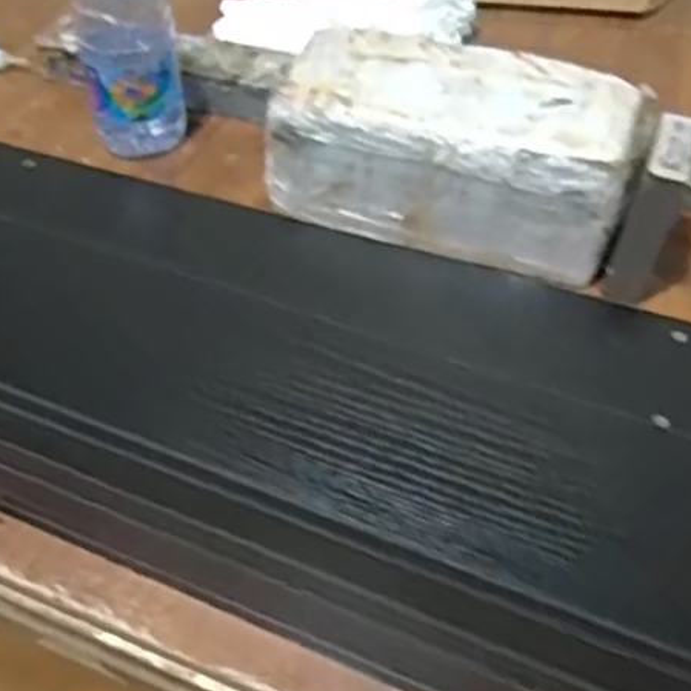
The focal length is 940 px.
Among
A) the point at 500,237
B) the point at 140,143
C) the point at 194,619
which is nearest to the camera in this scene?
the point at 194,619

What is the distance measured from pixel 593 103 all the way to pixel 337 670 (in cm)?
37.7

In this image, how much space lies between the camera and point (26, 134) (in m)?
0.770

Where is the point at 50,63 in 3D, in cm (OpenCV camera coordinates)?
(-26.1, -24.8, 81.1)

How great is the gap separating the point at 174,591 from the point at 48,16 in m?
0.632

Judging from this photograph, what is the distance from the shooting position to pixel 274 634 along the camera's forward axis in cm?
46.0

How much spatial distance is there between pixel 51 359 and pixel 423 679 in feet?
0.803

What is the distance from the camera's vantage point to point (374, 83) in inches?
24.26

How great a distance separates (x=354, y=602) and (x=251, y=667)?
0.190 feet

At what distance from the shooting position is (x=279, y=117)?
0.628 metres

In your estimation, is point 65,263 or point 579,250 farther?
point 579,250

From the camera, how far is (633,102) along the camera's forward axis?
61.5 centimetres

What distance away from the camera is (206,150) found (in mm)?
758

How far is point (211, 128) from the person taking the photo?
2.544 ft

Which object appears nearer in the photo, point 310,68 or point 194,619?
point 194,619

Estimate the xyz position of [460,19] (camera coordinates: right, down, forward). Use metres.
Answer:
(0.100, -0.288, 0.843)

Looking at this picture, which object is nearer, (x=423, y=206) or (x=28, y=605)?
(x=28, y=605)

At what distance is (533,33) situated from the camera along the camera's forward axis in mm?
905

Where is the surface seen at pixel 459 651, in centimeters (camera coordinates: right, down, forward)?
(5.2, 14.3, 44.9)

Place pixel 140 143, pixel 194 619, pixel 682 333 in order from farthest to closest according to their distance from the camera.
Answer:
pixel 140 143, pixel 682 333, pixel 194 619

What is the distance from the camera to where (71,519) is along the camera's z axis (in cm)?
49.6

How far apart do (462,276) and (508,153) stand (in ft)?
0.263
